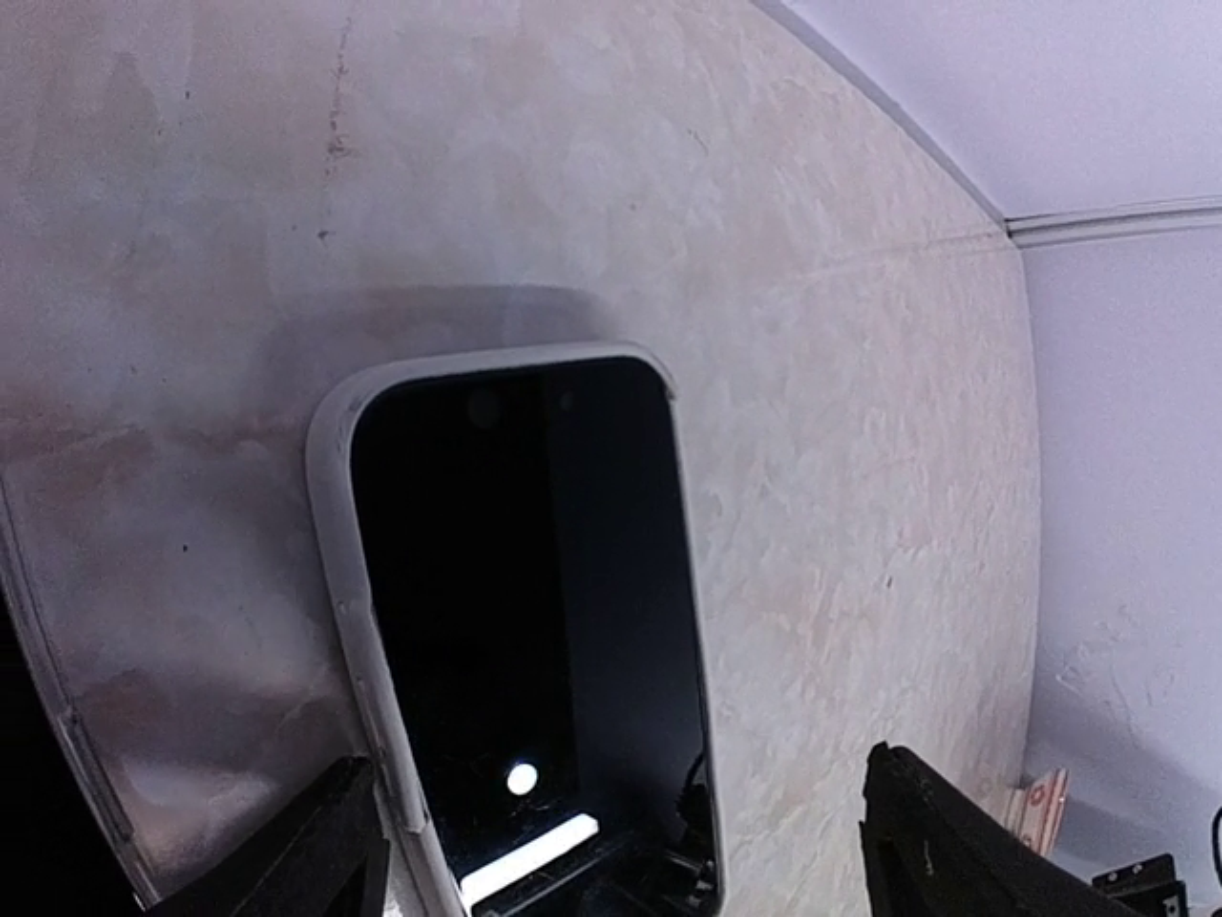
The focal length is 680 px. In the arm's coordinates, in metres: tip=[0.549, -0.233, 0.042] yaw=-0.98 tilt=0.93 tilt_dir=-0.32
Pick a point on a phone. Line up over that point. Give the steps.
Phone: at (499, 491)
Going straight down, the gripper lands at: (536, 761)
Offset right in the image ≈ -0.007 m
Offset up in the image ≈ 0.047 m
Image right, in the arm's axes = (cos(yaw), sin(yaw)) = (cos(-0.98), sin(-0.98)) = (0.557, -0.830)
Image up, in the arm's axes = (-sin(yaw), cos(yaw)) = (0.830, 0.557)
Move = offset right × image right + offset up × image up = -0.007 × (0.557, -0.830) + 0.047 × (0.830, 0.557) = (0.035, 0.032) m
Goal = tip + move = (0.549, -0.233) + (0.035, 0.032) = (0.584, -0.201) m
Length of the move = √(0.035² + 0.032²) = 0.047 m
Lined up already (within 0.02 m)? 0.047 ≥ 0.02, so no
